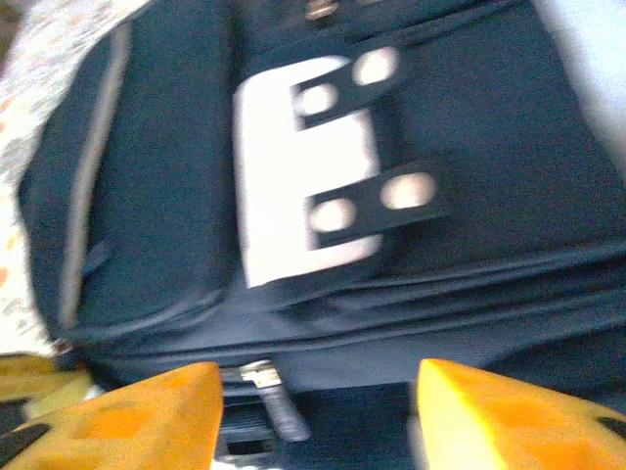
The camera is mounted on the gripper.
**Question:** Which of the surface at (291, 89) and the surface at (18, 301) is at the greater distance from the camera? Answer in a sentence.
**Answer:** It's the surface at (18, 301).

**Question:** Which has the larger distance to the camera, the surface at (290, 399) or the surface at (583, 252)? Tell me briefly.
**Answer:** Looks like the surface at (290, 399).

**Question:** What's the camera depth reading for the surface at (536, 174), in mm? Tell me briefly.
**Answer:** 145 millimetres.

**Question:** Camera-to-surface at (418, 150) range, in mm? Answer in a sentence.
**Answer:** The surface at (418, 150) sits about 164 millimetres away.

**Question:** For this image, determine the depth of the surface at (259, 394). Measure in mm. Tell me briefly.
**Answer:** Roughly 180 millimetres.

